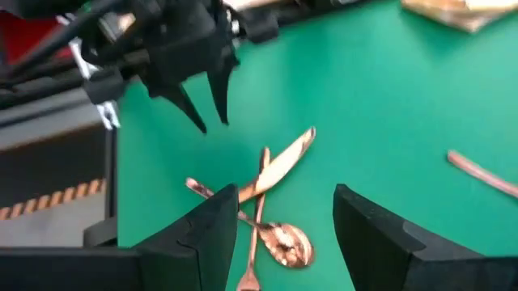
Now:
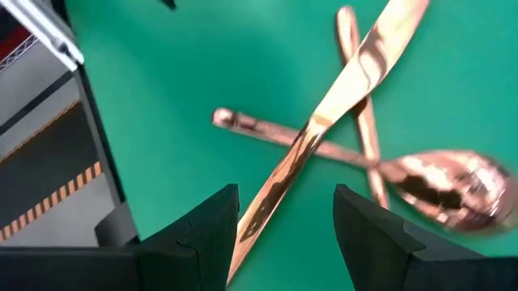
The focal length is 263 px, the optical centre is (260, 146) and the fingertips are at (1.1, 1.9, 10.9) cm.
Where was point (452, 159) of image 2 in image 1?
[293, 231]
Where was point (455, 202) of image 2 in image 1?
[291, 253]
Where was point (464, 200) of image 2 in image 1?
[296, 253]
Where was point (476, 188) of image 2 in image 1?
[301, 248]
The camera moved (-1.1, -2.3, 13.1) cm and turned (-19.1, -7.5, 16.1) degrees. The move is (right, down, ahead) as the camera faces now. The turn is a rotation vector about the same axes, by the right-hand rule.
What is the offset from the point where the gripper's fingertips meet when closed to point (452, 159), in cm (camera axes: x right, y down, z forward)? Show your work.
In image 1: (293, 231)
Lens distortion: small
With the camera's turn undone = (293, 231) rotated by (19.1, 7.5, -16.1) degrees = (336, 126)
Parallax in x = 336 - 452 = -116 px
Pixels from centre = 336 - 260 = 76 px
Depth = (focal length * move right - pixels from centre * move ahead) / parallax = (263 * (-1.1) - 76 * 13.1) / (-116) = (-289.3 - 995.6) / (-116) = -1284.9 / (-116) = 11.1 cm
Right of the camera = (x - centre x) * depth / focal length = (452 - 260) * 11.1 / 263 = 8.1 cm
Down from the camera = (y - centre y) * depth / focal length = (159 - 146) * 11.1 / 263 = 0.5 cm
From the fingertips = (right, down, depth) - fingertips = (8.1, 0.5, 11.1) - (1.1, 1.9, 10.9) = (7.0, -1.4, 0.2) cm
Between the fingers? no
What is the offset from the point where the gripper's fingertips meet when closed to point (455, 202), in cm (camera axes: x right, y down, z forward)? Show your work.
In image 1: (291, 253)
Lens distortion: small
With the camera's turn undone = (291, 253) rotated by (19.1, 7.5, -16.1) degrees = (339, 146)
Parallax in x = 339 - 455 = -116 px
Pixels from centre = 339 - 260 = 79 px
Depth = (focal length * move right - pixels from centre * move ahead) / parallax = (263 * (-1.1) - 79 * 13.1) / (-116) = (-289.3 - 1034.9) / (-116) = -1324.2 / (-116) = 11.4 cm
Right of the camera ≈ 8.6 cm
Down from the camera ≈ 2.5 cm
From the fingertips = (right, down, depth) - fingertips = (8.6, 2.5, 11.4) - (1.1, 1.9, 10.9) = (7.5, 0.6, 0.5) cm
Between the fingers? no
